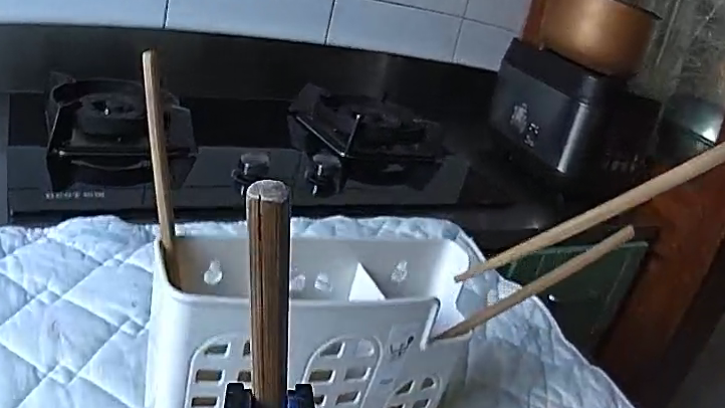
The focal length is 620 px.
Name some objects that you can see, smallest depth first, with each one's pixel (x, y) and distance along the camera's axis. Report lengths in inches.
- black gas stove: [78, 147], 30.8 in
- black kitchen appliance: [97, 128], 31.8 in
- black kitchen appliance: [572, 127], 37.8 in

